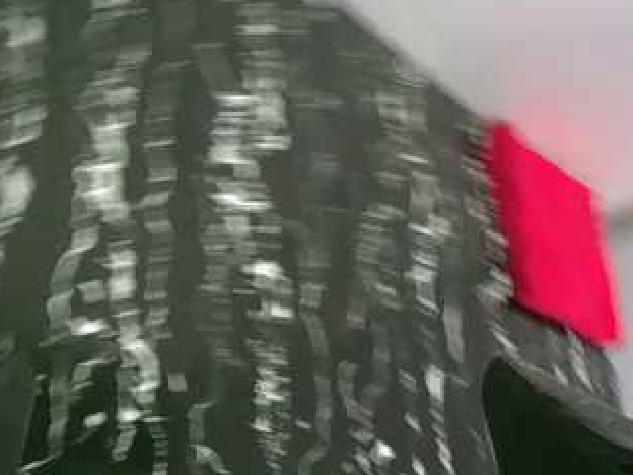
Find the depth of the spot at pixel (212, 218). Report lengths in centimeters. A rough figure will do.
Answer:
50 cm.
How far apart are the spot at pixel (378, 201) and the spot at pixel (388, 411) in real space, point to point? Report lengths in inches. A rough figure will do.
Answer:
7 in.
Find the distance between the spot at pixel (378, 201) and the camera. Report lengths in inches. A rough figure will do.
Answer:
26 in.
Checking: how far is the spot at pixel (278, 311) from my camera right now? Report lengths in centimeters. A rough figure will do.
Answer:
52 cm.
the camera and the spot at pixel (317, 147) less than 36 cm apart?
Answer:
Nope.
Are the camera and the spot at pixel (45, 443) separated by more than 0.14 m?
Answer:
Yep.
